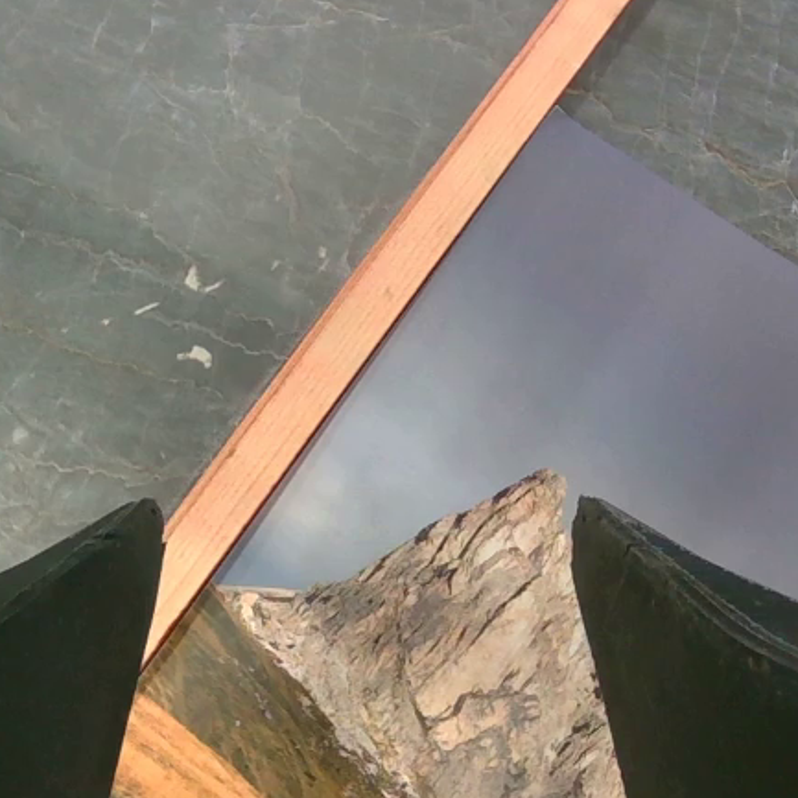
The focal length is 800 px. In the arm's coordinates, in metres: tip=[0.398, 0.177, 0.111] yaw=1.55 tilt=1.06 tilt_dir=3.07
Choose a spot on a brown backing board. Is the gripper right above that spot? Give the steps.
Brown backing board: pixel (279, 426)
Going straight down, the gripper lands at: (341, 533)
Offset right in the picture ≈ -0.019 m
Offset up in the picture ≈ 0.032 m
Picture right, in the arm's axes = (cos(yaw), sin(yaw)) = (cos(1.55), sin(1.55)) = (0.021, 1.000)
Picture up, in the arm's axes = (-sin(yaw), cos(yaw)) = (-1.000, 0.021)
Move = offset right × picture right + offset up × picture up = -0.019 × (0.021, 1.000) + 0.032 × (-1.000, 0.021) = (-0.032, -0.018) m
New position = tip + move = (0.398, 0.177) + (-0.032, -0.018) = (0.366, 0.159) m
Distance to move = √((-0.032)² + (-0.018)²) = 0.037 m
Lined up (within 0.02 m)? 0.037 ≥ 0.02, so no
